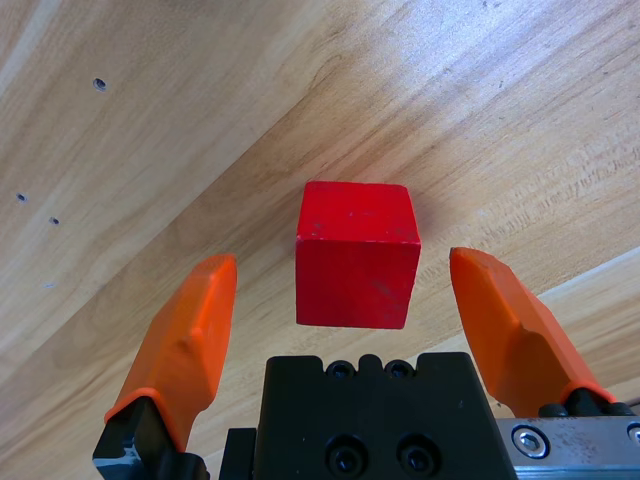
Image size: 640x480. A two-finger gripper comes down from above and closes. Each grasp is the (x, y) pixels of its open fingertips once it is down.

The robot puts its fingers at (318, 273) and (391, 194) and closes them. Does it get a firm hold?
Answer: No

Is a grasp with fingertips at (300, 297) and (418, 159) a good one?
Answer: Yes

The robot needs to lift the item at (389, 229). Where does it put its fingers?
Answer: [[275, 234], [429, 240]]

